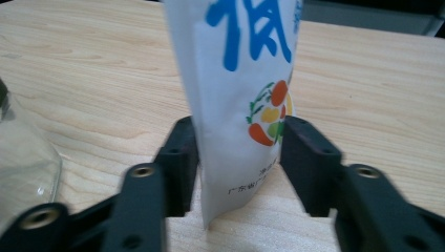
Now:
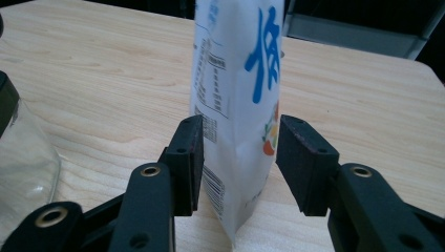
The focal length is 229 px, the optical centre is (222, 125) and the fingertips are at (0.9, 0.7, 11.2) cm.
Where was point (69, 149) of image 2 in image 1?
[71, 148]
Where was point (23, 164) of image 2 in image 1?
[21, 165]
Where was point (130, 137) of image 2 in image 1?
[136, 132]
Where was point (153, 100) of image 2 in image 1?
[159, 91]
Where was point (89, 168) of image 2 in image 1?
[93, 167]
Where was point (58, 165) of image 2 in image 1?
[59, 165]
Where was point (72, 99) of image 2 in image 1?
[74, 94]
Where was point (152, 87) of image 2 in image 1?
[158, 78]
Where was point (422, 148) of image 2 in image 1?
out of view
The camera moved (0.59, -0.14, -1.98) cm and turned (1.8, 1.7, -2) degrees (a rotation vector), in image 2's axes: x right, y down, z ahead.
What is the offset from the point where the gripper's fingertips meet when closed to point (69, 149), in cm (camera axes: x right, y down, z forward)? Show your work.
Match in image 1: (71, 148)
Lens distortion: small
Corrected for the turn = (71, 148) rotated by (-1.8, -1.7, 2) degrees = (60, 150)
Parallax in x = 60 - 69 = -9 px, too small to triangulate
Estimated depth: about 19.9 cm
Right of the camera = (x - centre x) * depth / focal length = (69 - 222) * 19.9 / 229 = -13.3 cm
Down from the camera = (y - centre y) * depth / focal length = (149 - 125) * 19.9 / 229 = 2.1 cm
Offset = (right, down, depth) - fingertips = (-13.3, 2.1, 19.9) - (0.9, 0.7, 11.2) = (-14.2, 1.4, 8.7) cm
Would the fingertips close on that exact spot? no
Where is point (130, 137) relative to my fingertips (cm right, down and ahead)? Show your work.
Match in image 1: (136, 132)
Lens distortion: small
Corrected for the turn = (136, 132) rotated by (-1.8, -1.7, 2) degrees = (128, 136)
Parallax in x = 128 - 130 = -2 px, too small to triangulate
Estimated depth: about 21.4 cm
Right of the camera = (x - centre x) * depth / focal length = (130 - 222) * 21.4 / 229 = -8.6 cm
Down from the camera = (y - centre y) * depth / focal length = (137 - 125) * 21.4 / 229 = 1.1 cm
Offset = (right, down, depth) - fingertips = (-8.6, 1.1, 21.4) - (0.9, 0.7, 11.2) = (-9.5, 0.4, 10.2) cm
Would the fingertips close on that exact spot? no
